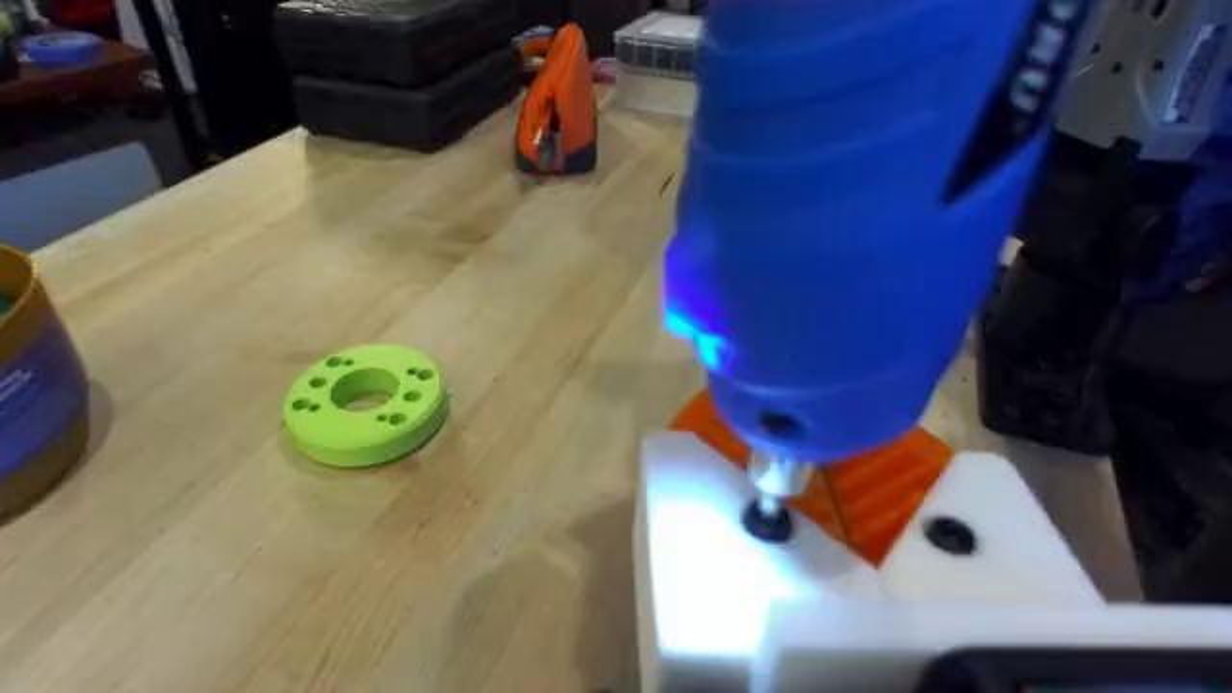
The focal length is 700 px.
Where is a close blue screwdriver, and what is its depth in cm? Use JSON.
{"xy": [846, 212], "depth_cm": 7.9}
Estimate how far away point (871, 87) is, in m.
0.07
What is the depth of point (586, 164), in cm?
69.1
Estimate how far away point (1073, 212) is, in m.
0.37
